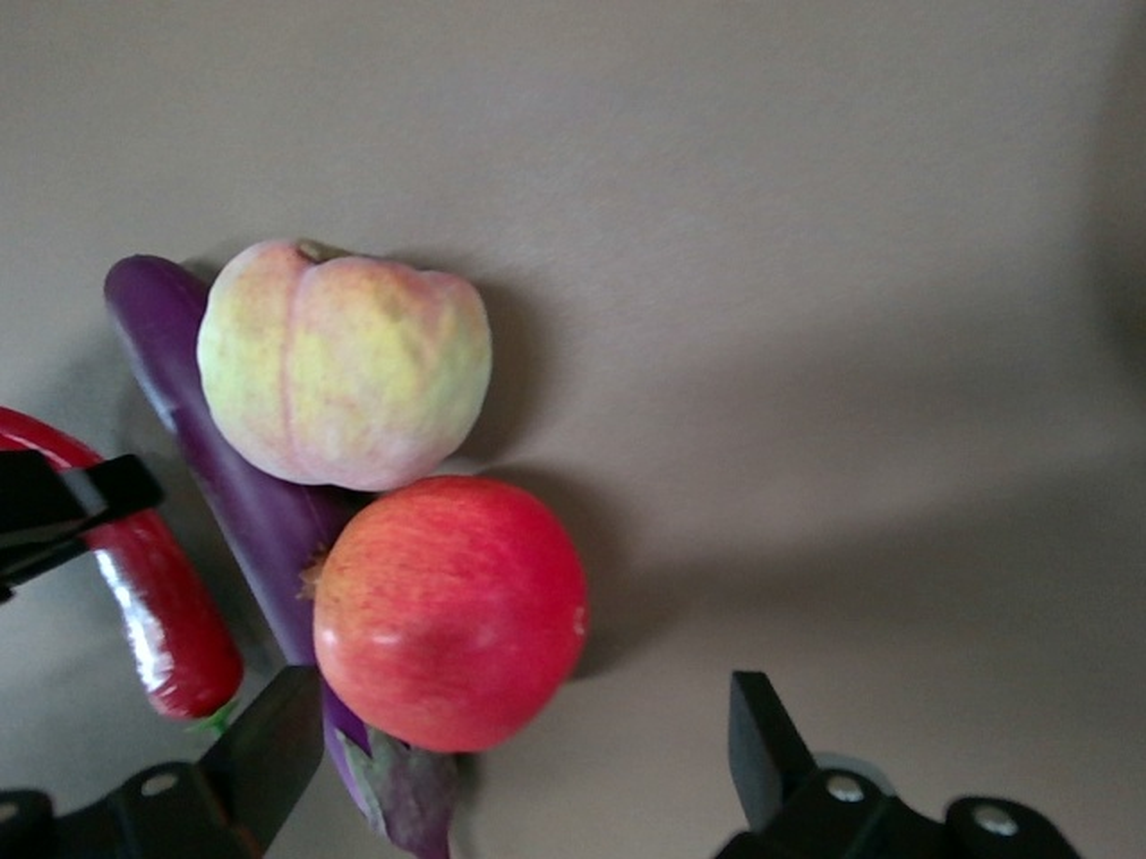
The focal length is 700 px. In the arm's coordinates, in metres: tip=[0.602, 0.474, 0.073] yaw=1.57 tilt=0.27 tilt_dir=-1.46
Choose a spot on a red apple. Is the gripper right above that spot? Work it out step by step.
Red apple: pixel (452, 609)
Going straight down, the gripper lands at: (560, 640)
Offset right in the picture ≈ -0.023 m
Offset up in the picture ≈ 0.014 m
Picture right, in the arm's axes = (cos(yaw), sin(yaw)) = (cos(1.57), sin(1.57)) = (0.001, 1.000)
Picture up, in the arm's axes = (-sin(yaw), cos(yaw)) = (-1.000, 0.001)
Move = offset right × picture right + offset up × picture up = -0.023 × (0.001, 1.000) + 0.014 × (-1.000, 0.001) = (-0.014, -0.023) m
Target = tip + move = (0.602, 0.474) + (-0.014, -0.023) = (0.588, 0.451) m
Length of the move = √((-0.014)² + (-0.023)²) = 0.027 m
Lined up (within 0.02 m)? 0.027 ≥ 0.02, so no
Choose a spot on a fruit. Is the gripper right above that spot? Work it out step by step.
Fruit: pixel (344, 362)
Going straight down, the gripper lands at: (560, 640)
Offset right in the picture ≈ -0.049 m
Offset up in the picture ≈ 0.076 m
Picture right, in the arm's axes = (cos(yaw), sin(yaw)) = (cos(1.57), sin(1.57)) = (0.001, 1.000)
Picture up, in the arm's axes = (-sin(yaw), cos(yaw)) = (-1.000, 0.001)
Move = offset right × picture right + offset up × picture up = -0.049 × (0.001, 1.000) + 0.076 × (-1.000, 0.001) = (-0.076, -0.049) m
Target = tip + move = (0.602, 0.474) + (-0.076, -0.049) = (0.526, 0.425) m
Length of the move = √((-0.076)² + (-0.049)²) = 0.090 m
Lined up (within 0.02 m)? 0.090 ≥ 0.02, so no
